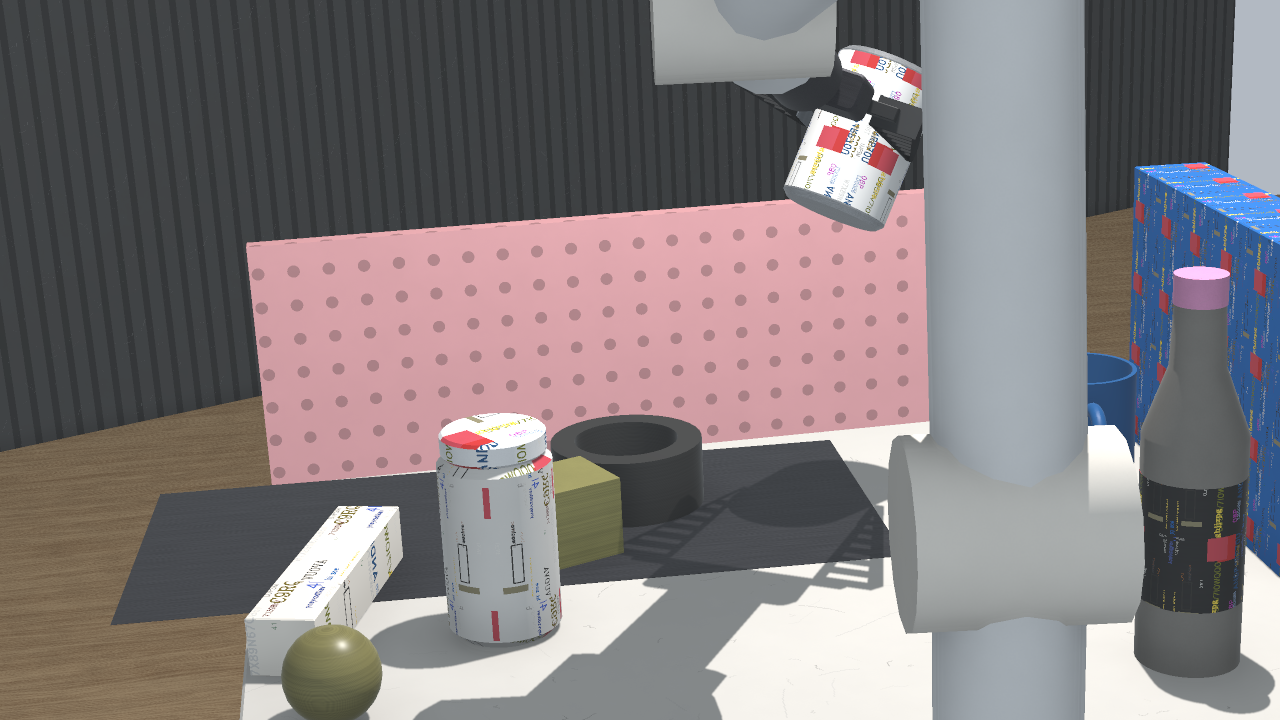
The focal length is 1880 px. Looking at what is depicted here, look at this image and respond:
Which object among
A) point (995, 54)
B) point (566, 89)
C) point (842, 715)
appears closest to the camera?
point (995, 54)

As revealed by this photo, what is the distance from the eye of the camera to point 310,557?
1.212 m

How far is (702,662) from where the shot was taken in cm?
112.6

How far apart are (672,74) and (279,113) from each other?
3.605 metres

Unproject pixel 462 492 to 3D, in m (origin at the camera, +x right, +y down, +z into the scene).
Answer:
(-0.106, 0.079, 1.128)

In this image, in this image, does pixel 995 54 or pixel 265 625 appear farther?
pixel 265 625

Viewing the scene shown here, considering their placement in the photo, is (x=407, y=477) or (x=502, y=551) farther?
(x=407, y=477)

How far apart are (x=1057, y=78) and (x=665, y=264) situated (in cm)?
105.9

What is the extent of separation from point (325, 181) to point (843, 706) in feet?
12.057

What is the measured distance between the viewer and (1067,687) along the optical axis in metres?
0.822

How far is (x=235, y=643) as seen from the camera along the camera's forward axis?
3.224 meters

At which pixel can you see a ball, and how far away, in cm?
(331, 673), 104.1 cm

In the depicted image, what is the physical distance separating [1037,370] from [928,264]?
0.218 feet

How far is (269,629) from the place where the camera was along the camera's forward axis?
3.689 ft

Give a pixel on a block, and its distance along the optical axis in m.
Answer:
(586, 512), 1.273 m

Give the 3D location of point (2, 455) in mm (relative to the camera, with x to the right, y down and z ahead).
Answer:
(-1441, 216, 4255)

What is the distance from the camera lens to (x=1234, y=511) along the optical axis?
1.052m

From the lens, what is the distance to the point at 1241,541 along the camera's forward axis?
106.4cm

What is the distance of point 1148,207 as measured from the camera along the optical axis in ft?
4.579
